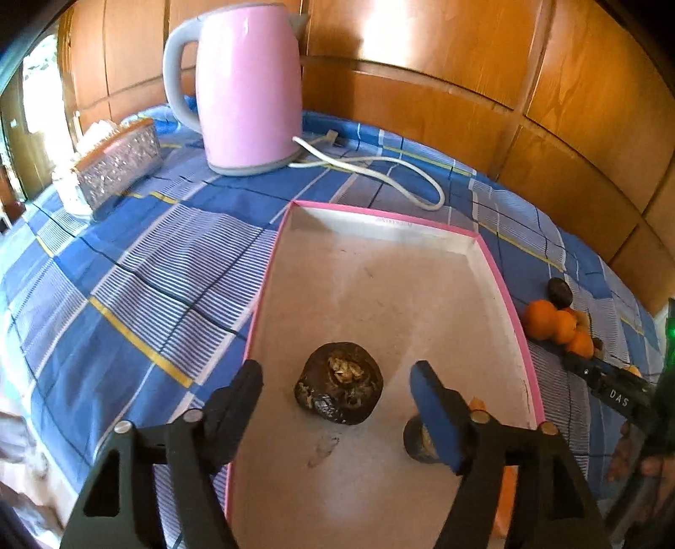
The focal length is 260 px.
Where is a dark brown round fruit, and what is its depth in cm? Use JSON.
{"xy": [340, 382], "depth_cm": 12.9}
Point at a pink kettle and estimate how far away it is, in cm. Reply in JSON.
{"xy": [248, 83], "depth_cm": 21.3}
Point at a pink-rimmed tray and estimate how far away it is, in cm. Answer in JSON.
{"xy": [501, 286], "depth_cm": 19.2}
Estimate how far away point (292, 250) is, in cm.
20.9
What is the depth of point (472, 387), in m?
0.16
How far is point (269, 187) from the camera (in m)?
0.29
